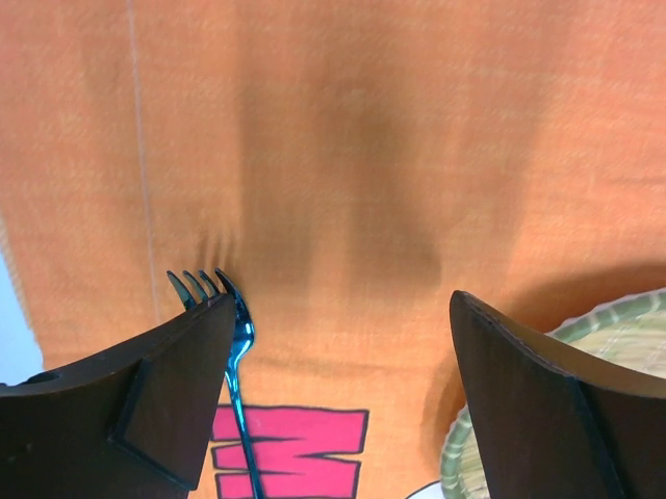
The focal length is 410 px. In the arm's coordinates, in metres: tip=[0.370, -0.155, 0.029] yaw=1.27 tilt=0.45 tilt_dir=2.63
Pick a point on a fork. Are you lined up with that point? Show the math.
Fork: pixel (244, 332)
Spot straight below the gripper: (338, 289)
Error right in the picture ≈ -0.038 m
Error up in the picture ≈ -0.018 m
Picture right, in the arm's axes = (cos(yaw), sin(yaw)) = (cos(1.27), sin(1.27)) = (0.296, 0.955)
Picture up, in the arm's axes = (-sin(yaw), cos(yaw)) = (-0.955, 0.296)
Move = error right · picture right + error up · picture up = -0.038 · (0.296, 0.955) + (-0.018) · (-0.955, 0.296) = (0.006, -0.042) m
New position = tip + move = (0.370, -0.155) + (0.006, -0.042) = (0.376, -0.197) m
Length of the move = √(0.006² + (-0.042)²) = 0.042 m
Lined up (within 0.02 m)? 0.042 ≥ 0.02, so no
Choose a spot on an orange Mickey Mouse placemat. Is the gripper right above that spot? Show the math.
Orange Mickey Mouse placemat: pixel (370, 158)
Spot straight below the gripper: (338, 289)
Error right in the picture ≈ 0.011 m
Error up in the picture ≈ 0.052 m
Picture right, in the arm's axes = (cos(yaw), sin(yaw)) = (cos(1.27), sin(1.27)) = (0.296, 0.955)
Picture up, in the arm's axes = (-sin(yaw), cos(yaw)) = (-0.955, 0.296)
Move = error right · picture right + error up · picture up = 0.011 · (0.296, 0.955) + 0.052 · (-0.955, 0.296) = (-0.046, 0.026) m
New position = tip + move = (0.370, -0.155) + (-0.046, 0.026) = (0.324, -0.129) m
Length of the move = √((-0.046)² + 0.026²) = 0.053 m
Lined up (within 0.02 m)? 0.053 ≥ 0.02, so no
